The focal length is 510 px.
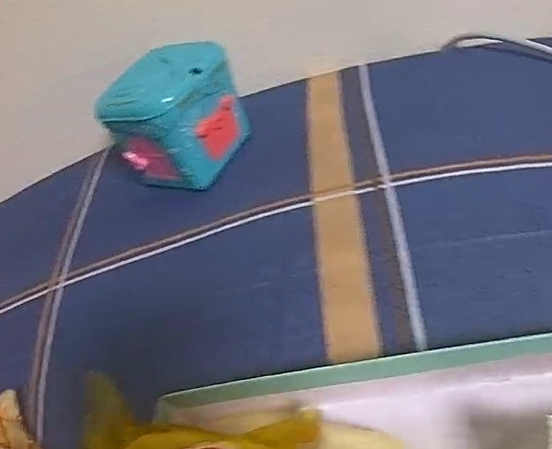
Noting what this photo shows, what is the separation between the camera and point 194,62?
0.34m

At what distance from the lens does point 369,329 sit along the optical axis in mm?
251

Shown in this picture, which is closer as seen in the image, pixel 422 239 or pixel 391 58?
pixel 422 239

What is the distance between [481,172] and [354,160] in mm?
84

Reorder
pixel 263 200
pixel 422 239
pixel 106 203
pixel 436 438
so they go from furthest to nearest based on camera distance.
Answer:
pixel 106 203 → pixel 263 200 → pixel 422 239 → pixel 436 438

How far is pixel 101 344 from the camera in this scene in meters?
0.31

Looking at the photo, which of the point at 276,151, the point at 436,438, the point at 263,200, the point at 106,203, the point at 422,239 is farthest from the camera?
the point at 106,203

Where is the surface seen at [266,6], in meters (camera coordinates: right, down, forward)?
(-0.018, -0.181, 0.398)

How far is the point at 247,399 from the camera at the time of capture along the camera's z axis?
0.23 meters

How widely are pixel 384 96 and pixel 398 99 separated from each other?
13 millimetres

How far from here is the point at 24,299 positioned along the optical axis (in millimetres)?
369

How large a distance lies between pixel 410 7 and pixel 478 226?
0.22 metres

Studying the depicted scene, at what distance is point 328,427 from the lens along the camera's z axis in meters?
0.18

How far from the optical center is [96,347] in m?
0.31

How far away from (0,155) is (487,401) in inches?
19.26

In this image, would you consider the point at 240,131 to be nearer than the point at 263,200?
No

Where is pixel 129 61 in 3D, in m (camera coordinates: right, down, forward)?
(-0.133, -0.147, 0.424)

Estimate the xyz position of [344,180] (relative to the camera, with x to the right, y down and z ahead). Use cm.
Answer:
(4.3, -2.8, 33.0)

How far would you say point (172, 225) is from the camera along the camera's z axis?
35.7 centimetres

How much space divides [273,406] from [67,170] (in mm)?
355

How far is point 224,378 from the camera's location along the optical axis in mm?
260

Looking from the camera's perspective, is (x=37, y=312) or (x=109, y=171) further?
(x=109, y=171)

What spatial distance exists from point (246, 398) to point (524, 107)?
0.910 feet
